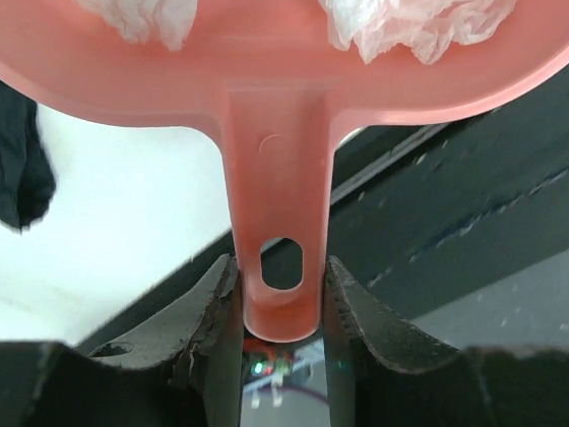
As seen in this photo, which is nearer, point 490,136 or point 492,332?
point 490,136

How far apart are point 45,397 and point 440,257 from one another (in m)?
0.283

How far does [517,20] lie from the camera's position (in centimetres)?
9.5

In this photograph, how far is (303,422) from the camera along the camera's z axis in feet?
1.600

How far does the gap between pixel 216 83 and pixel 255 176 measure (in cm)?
2.3

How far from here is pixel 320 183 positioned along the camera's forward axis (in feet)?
0.352

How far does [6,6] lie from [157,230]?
0.630ft

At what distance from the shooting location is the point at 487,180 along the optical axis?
9.63 inches

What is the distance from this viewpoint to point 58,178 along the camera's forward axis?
24.6 cm

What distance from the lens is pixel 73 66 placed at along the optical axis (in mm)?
99

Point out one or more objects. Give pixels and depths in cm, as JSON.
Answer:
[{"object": "pink dustpan", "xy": [279, 43], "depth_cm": 10.8}]

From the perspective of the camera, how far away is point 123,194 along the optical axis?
10.01 inches

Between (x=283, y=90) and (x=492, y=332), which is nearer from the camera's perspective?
(x=283, y=90)

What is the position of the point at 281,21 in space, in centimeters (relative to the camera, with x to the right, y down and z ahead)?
(-0.1, -4.7, 10.7)

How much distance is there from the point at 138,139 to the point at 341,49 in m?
0.153

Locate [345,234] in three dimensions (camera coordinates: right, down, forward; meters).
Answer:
(0.039, 0.013, 0.276)

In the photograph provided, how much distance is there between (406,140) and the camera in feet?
0.759

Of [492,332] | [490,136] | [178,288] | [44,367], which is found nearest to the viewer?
[44,367]
